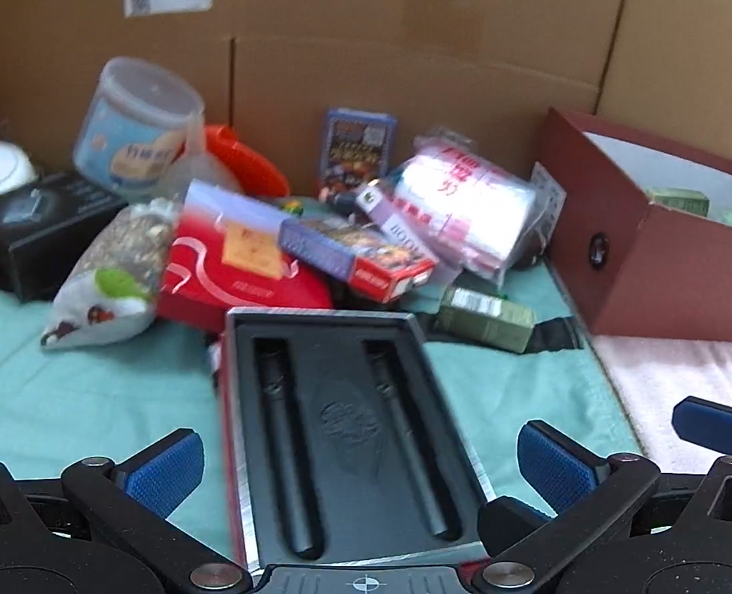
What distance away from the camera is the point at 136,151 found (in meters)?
0.34

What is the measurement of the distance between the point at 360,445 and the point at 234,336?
77mm

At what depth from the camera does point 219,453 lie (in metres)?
0.22

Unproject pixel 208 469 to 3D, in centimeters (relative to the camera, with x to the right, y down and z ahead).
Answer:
(-7.3, 8.0, 21.3)

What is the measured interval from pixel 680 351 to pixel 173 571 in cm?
37.6

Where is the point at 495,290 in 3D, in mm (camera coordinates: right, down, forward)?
(95, -5, 357)

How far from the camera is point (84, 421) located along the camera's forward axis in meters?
0.22

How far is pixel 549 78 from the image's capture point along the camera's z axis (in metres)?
0.40

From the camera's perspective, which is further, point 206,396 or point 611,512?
point 206,396

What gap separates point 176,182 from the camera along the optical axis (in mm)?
364

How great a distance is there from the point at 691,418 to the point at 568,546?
146mm

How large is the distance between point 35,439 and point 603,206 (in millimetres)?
375

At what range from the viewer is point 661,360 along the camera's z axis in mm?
314

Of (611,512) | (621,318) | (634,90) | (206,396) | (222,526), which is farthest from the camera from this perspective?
(634,90)

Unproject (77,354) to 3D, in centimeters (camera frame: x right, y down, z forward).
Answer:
(-17.0, 3.3, 25.7)

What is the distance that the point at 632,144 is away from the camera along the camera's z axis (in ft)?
1.38

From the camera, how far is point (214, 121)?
41.6 cm

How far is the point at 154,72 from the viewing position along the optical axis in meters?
0.37

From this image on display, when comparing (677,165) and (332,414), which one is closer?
(332,414)

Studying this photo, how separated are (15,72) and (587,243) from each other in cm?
53.6

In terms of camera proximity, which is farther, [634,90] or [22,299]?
[634,90]

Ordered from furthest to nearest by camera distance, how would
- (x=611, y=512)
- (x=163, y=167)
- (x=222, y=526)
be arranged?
(x=163, y=167), (x=222, y=526), (x=611, y=512)

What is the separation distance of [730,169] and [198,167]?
21.41 inches
